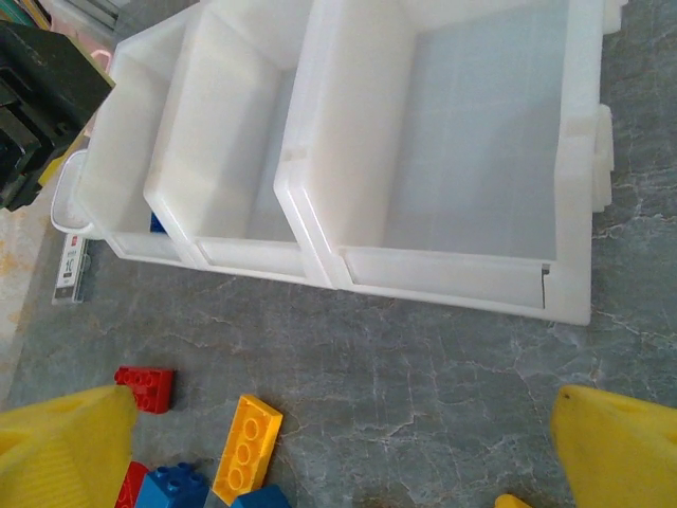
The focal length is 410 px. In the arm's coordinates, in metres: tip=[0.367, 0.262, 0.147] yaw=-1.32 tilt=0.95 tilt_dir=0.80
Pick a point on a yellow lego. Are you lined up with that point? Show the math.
Yellow lego: pixel (257, 422)
Going straight down, the gripper lands at: (505, 393)
Gap right in the picture ≈ -0.147 m
Gap up in the picture ≈ -0.019 m
Picture right, in the arm's axes = (cos(yaw), sin(yaw)) = (cos(-1.32), sin(-1.32)) = (0.248, -0.969)
Picture up, in the arm's axes = (-sin(yaw), cos(yaw)) = (0.969, 0.248)
Move = gap right × picture right + gap up × picture up = -0.147 × (0.248, -0.969) + (-0.019) × (0.969, 0.248) = (-0.055, 0.138) m
Goal = tip + move = (0.367, 0.262) + (-0.055, 0.138) = (0.312, 0.400) m
Length of the move = √((-0.055)² + 0.138²) = 0.149 m
Lined up (within 0.02 m)? 0.149 ≥ 0.02, so no
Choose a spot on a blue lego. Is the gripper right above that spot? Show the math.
Blue lego: pixel (167, 487)
Going straight down, the gripper lands at: (505, 393)
Gap right in the picture ≈ -0.213 m
Gap up in the picture ≈ -0.061 m
Picture right, in the arm's axes = (cos(yaw), sin(yaw)) = (cos(-1.32), sin(-1.32)) = (0.248, -0.969)
Picture up, in the arm's axes = (-sin(yaw), cos(yaw)) = (0.969, 0.248)
Move = gap right × picture right + gap up × picture up = -0.213 × (0.248, -0.969) + (-0.061) × (0.969, 0.248) = (-0.112, 0.191) m
Goal = tip + move = (0.367, 0.262) + (-0.112, 0.191) = (0.255, 0.453) m
Length of the move = √((-0.112)² + 0.191²) = 0.221 m
Lined up (within 0.02 m)? 0.221 ≥ 0.02, so no
